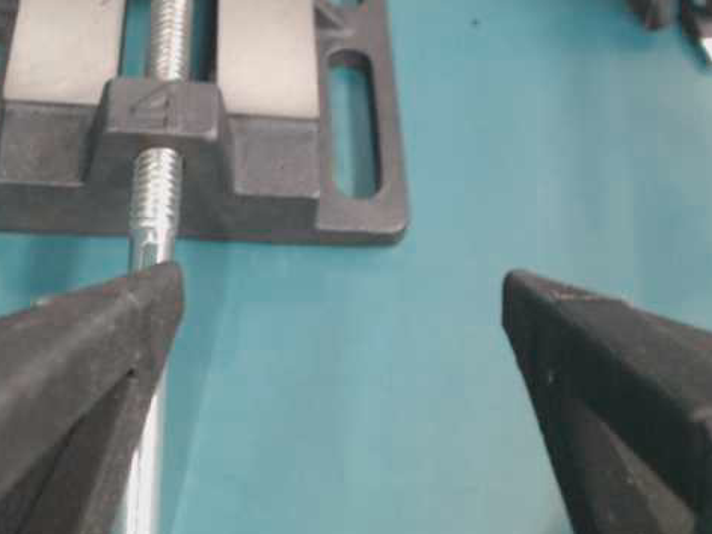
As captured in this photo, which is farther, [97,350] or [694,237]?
[694,237]

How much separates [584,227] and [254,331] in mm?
132

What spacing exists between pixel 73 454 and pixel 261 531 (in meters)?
0.156

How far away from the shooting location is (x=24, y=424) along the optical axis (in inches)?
3.85

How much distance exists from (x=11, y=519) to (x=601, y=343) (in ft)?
0.259

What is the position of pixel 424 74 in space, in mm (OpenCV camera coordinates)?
(28, -77, 385)

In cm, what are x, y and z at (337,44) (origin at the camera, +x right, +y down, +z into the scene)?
(-0.7, -8.7, 37.2)

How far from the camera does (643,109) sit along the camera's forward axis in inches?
15.65

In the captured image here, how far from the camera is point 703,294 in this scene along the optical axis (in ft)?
1.159

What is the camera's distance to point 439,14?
0.405 meters

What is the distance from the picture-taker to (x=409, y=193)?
352 millimetres

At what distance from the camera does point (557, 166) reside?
37.2cm

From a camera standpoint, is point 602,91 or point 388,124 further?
point 602,91

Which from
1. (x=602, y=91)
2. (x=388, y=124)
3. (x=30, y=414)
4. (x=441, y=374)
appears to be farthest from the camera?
(x=602, y=91)

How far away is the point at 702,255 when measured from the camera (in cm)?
36.3

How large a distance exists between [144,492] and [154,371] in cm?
10.4

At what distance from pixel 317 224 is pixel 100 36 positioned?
9.9 cm

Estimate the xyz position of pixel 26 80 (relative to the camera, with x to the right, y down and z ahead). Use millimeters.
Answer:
(-108, -61, 308)

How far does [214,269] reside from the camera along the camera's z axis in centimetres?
32.0

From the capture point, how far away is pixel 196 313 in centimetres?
31.1

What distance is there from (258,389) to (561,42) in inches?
8.24

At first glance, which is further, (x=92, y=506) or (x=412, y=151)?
(x=412, y=151)

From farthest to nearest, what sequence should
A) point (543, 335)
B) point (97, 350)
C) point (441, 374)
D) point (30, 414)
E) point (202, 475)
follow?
point (441, 374) > point (202, 475) > point (543, 335) > point (97, 350) > point (30, 414)
